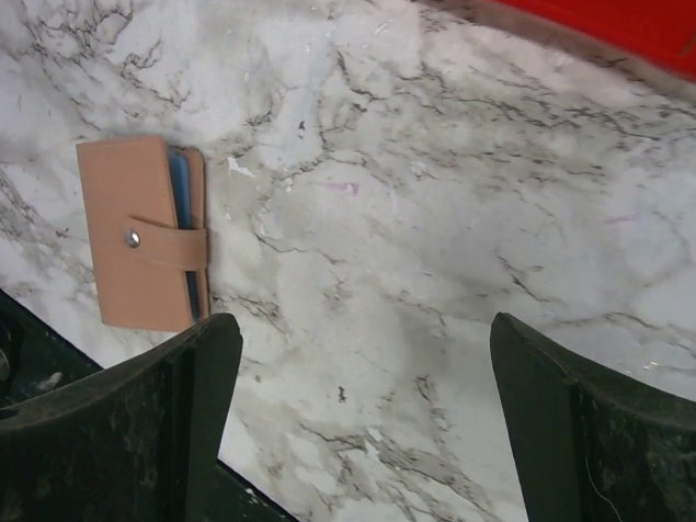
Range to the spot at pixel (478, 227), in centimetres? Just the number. 19.7
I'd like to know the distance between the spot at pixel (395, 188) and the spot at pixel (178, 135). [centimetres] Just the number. 12.9
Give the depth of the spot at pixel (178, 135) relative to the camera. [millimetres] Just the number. 263
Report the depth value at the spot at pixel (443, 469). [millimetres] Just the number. 228
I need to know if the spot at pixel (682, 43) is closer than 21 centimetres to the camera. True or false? true
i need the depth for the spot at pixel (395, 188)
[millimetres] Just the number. 211
